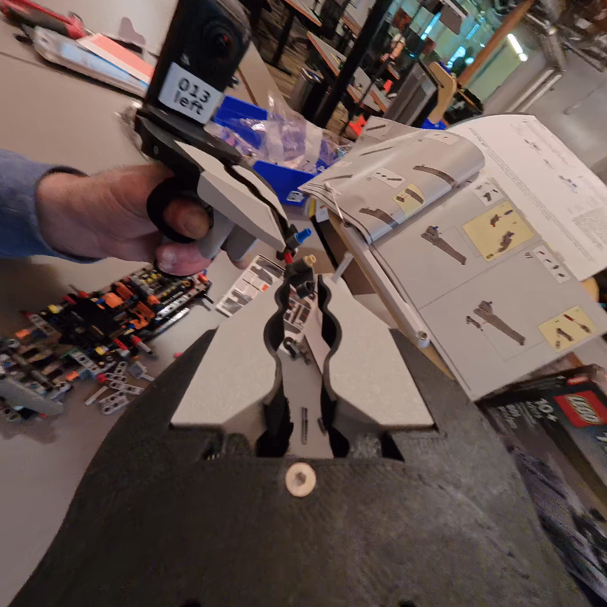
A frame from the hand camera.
### Give me the range from the camera to the spot at [64, 136]. [inches] Number only.
16.7

### How far away does the spot at [321, 3] sit from the point where this was shot (inches)? Number only.
180.2

### Estimate how far from the lens the spot at [317, 430] is. [inches] Number only.
15.1

### What's the distance to the spot at [568, 20] from the camera position (inches)? Number only.
184.8

### Say the depth of the spot at [195, 98]. [inches] Number only.
7.9

### What depth does the camera see the spot at [36, 146] at (inches)? Number only.
15.3

### what depth is the spot at [190, 130] at
[inches] Number only.
7.5

